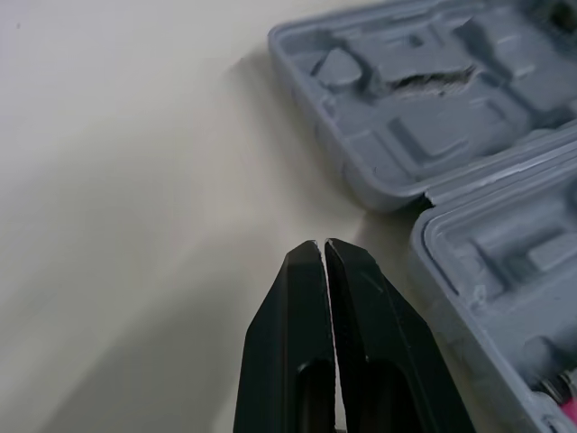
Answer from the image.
How long would a straight line from point (406, 81) to point (329, 218) be?
A: 5.3cm B: 16.2cm C: 3.1cm D: 9.3cm
D
Can you tell how far point (286, 25) is from the camera?
A: 33.5cm B: 57.2cm C: 11.5cm D: 19.7cm
D
Please report the distance between the lens and point (261, 138).
A: 22.1cm B: 15.7cm
B
Find which of point (406, 81) and point (362, 191) lies farther from the camera.
A: point (406, 81) B: point (362, 191)
A
Estimate how far from the lens point (230, 188) is.
A: 8.2cm B: 4.8cm C: 2.8cm D: 14.2cm
D
Is point (329, 218) more distant from the camera than 30cm?
A: No B: Yes
A
what is distance between point (230, 188) and point (261, 138)
A: 4.9cm B: 3.0cm C: 7.9cm D: 12.8cm
B
